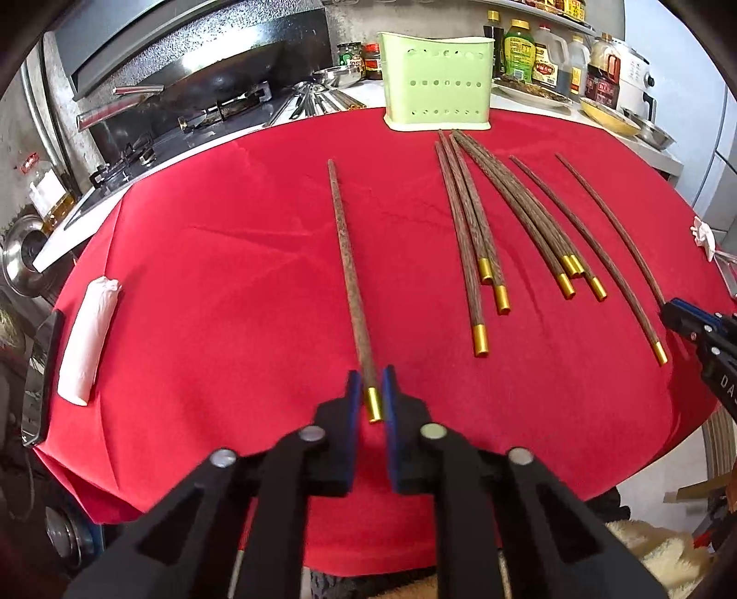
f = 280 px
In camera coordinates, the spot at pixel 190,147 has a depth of 0.41 metres.
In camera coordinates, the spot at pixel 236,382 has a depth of 0.14 metres.
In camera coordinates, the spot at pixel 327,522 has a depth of 0.10 metres.
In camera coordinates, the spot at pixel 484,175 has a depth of 0.23 metres.
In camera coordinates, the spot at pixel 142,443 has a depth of 0.12 metres.
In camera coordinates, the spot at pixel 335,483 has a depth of 0.06 metres.
